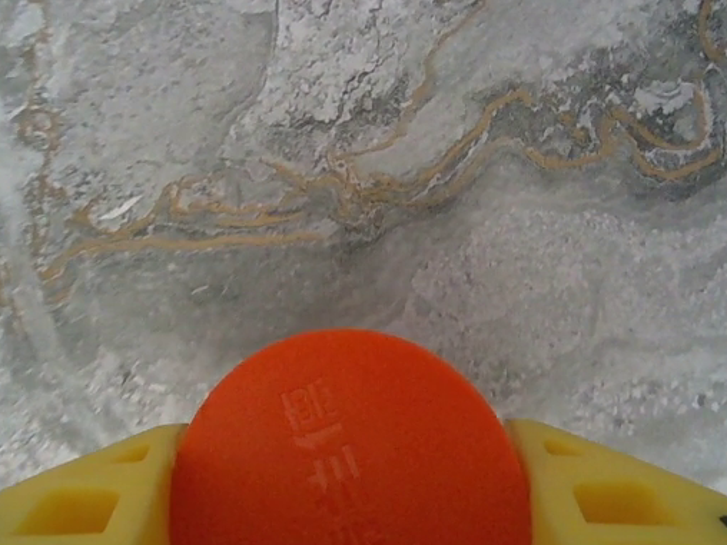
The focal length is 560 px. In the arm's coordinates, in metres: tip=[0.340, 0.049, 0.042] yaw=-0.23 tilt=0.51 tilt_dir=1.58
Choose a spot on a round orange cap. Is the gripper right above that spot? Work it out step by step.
Round orange cap: at (344, 468)
Going straight down, the gripper lands at: (344, 458)
Offset right in the picture ≈ 0.003 m
Offset up in the picture ≈ 0.005 m
Picture right, in the arm's axes = (cos(yaw), sin(yaw)) = (cos(-0.23), sin(-0.23)) = (0.974, -0.228)
Picture up, in the arm's axes = (-sin(yaw), cos(yaw)) = (0.228, 0.974)
Move = offset right · picture right + offset up · picture up = 0.003 · (0.974, -0.228) + 0.005 · (0.228, 0.974) = (0.004, 0.004) m
Goal = tip + move = (0.340, 0.049) + (0.004, 0.004) = (0.344, 0.053) m
Length of the move = √(0.004² + 0.004²) = 0.006 m
Lined up (within 0.02 m)? 0.006 < 0.02, so yes
